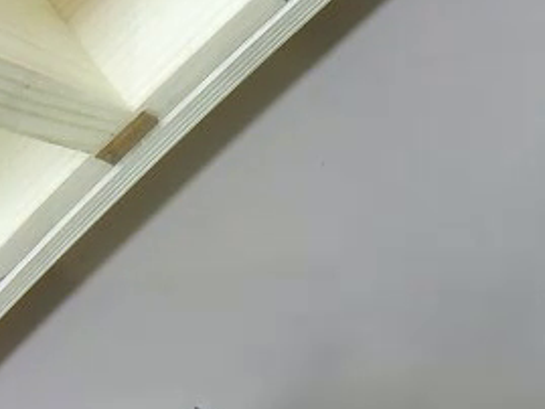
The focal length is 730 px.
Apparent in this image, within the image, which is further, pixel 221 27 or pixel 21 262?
pixel 21 262

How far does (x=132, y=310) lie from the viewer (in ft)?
0.90

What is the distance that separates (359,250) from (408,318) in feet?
0.09

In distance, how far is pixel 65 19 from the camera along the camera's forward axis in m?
0.21

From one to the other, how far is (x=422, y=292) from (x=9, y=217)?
135mm

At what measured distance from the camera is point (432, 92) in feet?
0.80

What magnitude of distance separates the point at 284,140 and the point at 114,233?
7.6 cm

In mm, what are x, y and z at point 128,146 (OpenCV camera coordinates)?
(-43, -17, 217)

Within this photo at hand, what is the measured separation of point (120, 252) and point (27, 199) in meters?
0.07

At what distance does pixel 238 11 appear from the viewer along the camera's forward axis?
19.8 cm

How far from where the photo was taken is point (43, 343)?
0.945ft

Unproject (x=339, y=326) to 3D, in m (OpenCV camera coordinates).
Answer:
(0.023, 0.042, 0.250)

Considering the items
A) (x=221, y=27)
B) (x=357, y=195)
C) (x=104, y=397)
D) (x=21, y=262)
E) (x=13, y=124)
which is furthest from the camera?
(x=104, y=397)

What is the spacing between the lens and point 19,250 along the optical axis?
0.22 m

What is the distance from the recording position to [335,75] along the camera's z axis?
0.26 metres

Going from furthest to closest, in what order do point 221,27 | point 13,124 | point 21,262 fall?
1. point 21,262
2. point 221,27
3. point 13,124

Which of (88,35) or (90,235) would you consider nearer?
(88,35)

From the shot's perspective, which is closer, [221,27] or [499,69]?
[221,27]

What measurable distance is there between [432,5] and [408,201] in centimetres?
7.0

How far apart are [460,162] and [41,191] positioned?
135 mm

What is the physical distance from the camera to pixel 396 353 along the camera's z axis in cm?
24.2

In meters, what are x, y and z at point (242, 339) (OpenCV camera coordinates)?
(-0.011, 0.048, 0.261)

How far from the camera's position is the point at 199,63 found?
0.21 metres
